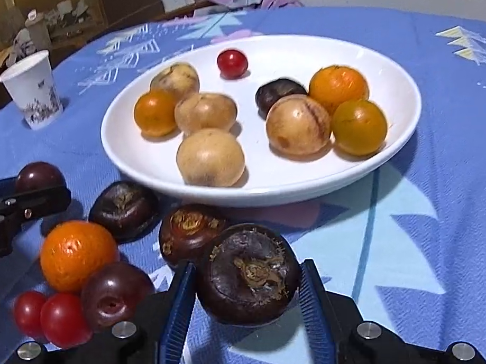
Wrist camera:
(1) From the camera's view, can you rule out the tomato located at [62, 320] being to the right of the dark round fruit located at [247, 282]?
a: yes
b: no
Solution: a: yes
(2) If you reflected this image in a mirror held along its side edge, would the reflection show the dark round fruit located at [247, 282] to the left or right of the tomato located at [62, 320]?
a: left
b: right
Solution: a: left
